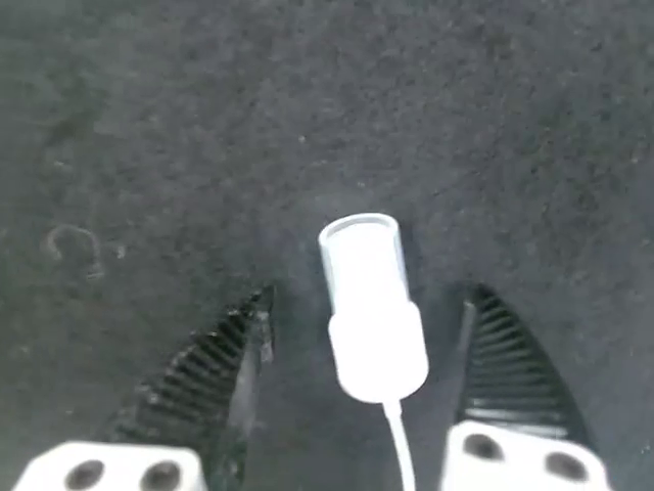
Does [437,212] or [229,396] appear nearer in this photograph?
[229,396]

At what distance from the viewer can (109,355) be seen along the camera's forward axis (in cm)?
12.4

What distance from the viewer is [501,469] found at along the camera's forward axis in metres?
0.073

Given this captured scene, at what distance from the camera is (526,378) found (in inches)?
3.53

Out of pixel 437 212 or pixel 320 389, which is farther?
pixel 320 389

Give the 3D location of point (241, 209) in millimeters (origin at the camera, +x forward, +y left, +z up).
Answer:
(107, 19, 7)

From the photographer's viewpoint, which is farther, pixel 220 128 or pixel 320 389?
pixel 320 389

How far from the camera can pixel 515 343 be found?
0.325 feet

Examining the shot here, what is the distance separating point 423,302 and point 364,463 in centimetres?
6.5

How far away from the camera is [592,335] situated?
135mm

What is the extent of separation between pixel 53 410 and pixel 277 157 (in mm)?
97

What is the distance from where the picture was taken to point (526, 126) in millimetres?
104

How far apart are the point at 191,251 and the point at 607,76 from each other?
0.331 feet

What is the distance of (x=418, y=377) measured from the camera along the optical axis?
0.108 metres

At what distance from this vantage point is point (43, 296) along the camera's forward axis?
0.374ft

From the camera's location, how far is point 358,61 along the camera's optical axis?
0.309 feet

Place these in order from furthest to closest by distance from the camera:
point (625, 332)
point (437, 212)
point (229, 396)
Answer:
point (625, 332), point (437, 212), point (229, 396)

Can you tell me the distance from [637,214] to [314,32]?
0.092m

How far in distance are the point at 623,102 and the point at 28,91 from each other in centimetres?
12.6

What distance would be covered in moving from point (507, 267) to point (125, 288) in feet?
0.319

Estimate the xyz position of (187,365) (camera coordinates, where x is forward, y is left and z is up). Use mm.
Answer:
(97, 28, -26)

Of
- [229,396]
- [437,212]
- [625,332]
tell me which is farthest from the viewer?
[625,332]

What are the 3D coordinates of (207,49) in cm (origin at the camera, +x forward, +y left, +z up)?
(9.1, 2.2, 3.7)
